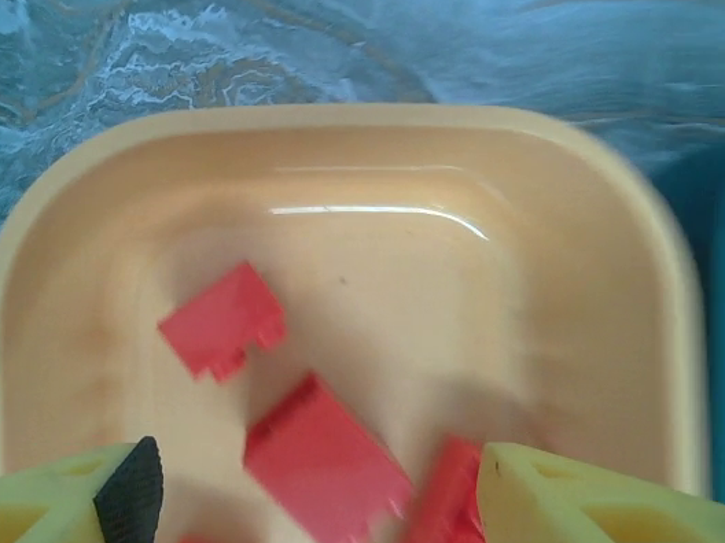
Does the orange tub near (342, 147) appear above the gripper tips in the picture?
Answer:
Yes.
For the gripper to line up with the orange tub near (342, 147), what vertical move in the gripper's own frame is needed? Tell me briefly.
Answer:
Nudge it 4.0 cm up.
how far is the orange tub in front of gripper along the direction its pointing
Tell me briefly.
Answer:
Looks like 7.4 cm.
